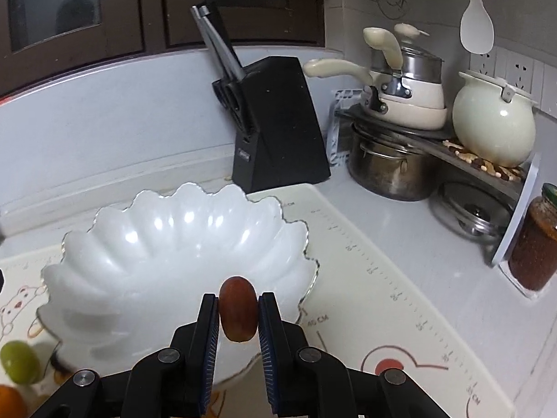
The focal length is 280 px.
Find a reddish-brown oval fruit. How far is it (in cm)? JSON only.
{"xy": [237, 301], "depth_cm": 11.8}
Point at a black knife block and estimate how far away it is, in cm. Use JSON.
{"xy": [280, 151], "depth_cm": 44.2}
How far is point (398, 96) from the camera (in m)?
0.38
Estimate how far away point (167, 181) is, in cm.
51.7
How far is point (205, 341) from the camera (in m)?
0.08
